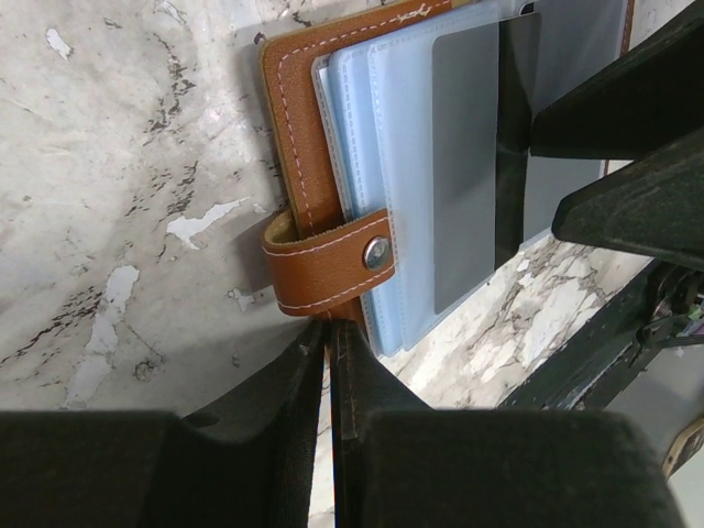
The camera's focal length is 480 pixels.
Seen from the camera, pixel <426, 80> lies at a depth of 12.2 centimeters.
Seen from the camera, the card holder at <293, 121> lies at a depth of 10.8 centimeters.
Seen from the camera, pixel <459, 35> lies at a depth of 12.5 centimeters.
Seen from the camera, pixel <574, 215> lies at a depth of 12.4 centimeters.
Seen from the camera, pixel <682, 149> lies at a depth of 11.1 centimeters.
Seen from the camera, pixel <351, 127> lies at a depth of 11.2 centimeters.
